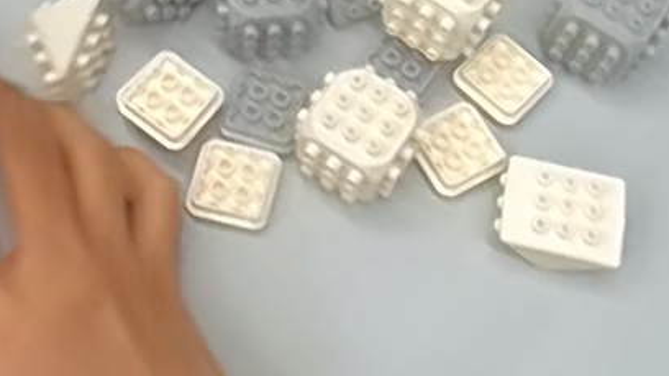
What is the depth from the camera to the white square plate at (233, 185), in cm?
32.1
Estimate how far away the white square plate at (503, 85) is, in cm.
34.1
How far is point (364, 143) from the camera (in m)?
0.301
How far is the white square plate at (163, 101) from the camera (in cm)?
32.5
